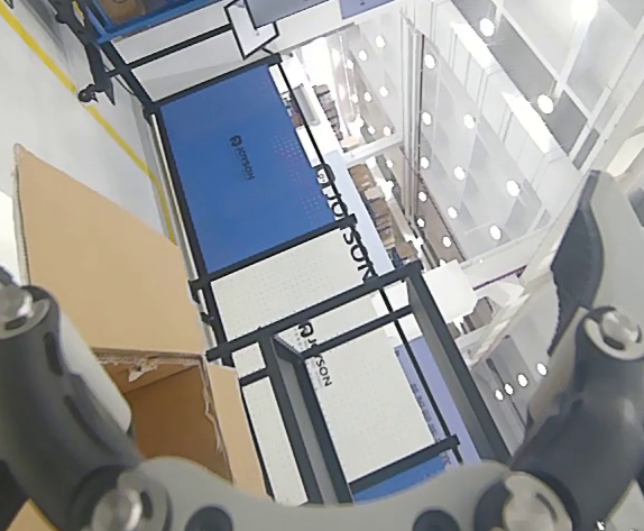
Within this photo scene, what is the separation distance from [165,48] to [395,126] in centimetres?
383.9

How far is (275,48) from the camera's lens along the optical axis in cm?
367.1

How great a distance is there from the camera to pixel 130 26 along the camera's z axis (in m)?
3.228

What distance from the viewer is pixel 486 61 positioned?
20.872ft

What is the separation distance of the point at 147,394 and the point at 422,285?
690 mm

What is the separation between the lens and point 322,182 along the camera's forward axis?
3716 mm

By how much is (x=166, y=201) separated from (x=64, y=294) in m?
3.640

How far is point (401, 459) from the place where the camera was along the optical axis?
3.124m

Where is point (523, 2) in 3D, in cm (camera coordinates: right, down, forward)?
(249.9, -318.5, 608.9)

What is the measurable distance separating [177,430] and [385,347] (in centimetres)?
285.7

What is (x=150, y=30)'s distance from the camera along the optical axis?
342.8cm

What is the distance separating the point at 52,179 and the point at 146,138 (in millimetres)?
3765

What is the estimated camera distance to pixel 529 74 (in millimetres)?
6539

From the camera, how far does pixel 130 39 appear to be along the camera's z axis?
11.295ft

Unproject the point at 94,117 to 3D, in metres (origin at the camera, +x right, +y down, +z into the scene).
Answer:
(-1.287, -0.821, 2.930)

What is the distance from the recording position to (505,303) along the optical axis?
7668 mm

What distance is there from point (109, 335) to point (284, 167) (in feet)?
11.351

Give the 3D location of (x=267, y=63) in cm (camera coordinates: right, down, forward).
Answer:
(-42.9, -156.1, 400.8)
